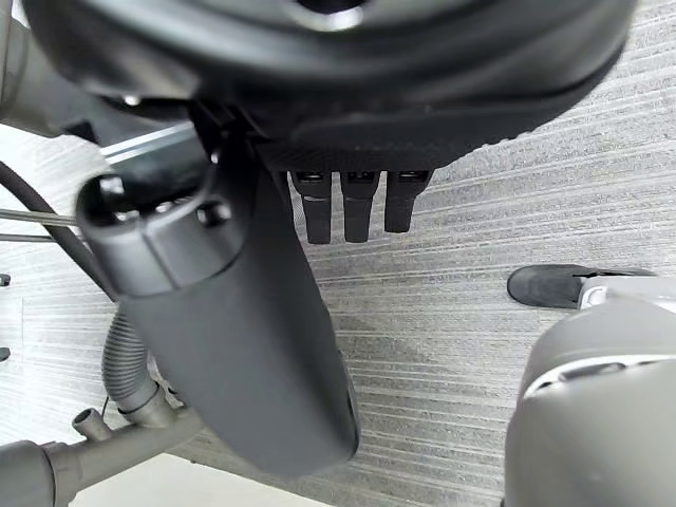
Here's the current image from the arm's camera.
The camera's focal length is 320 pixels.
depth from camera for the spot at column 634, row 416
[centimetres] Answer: 10.2 cm
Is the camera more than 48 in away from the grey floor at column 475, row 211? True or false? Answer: false
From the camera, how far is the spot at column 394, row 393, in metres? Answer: 0.625 m
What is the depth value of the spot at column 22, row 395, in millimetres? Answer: 1238 mm
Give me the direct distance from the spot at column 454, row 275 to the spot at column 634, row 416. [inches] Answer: 19.4 in
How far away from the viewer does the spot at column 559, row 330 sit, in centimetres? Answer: 15.6 cm
